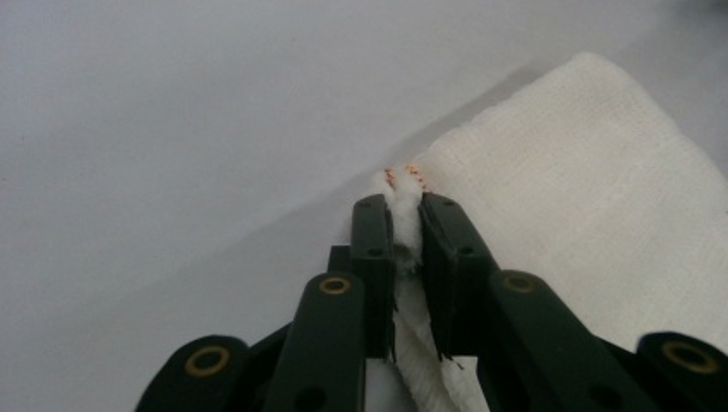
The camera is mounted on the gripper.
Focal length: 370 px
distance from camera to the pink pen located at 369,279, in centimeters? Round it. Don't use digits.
No pink pen visible

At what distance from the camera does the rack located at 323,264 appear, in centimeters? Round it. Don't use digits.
Not in this picture

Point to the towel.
593,198

